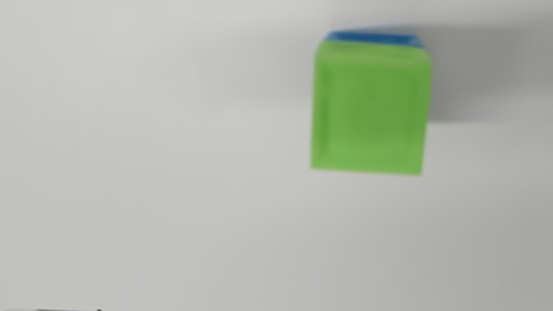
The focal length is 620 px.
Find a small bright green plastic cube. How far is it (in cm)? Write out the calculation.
Position in the image: (372, 87)
Endpoints: (313, 103), (428, 109)
Size in pixels = √((428 − 313)² + (109 − 103)²) = 115 px
Actual size ≈ 5.3 cm
Depth = focal length × actual size ÷ size in pixels = 620 × 5.3 ÷ 115 = 28.6 cm
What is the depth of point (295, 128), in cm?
39.9
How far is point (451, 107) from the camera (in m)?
0.395
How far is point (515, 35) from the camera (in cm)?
38.1
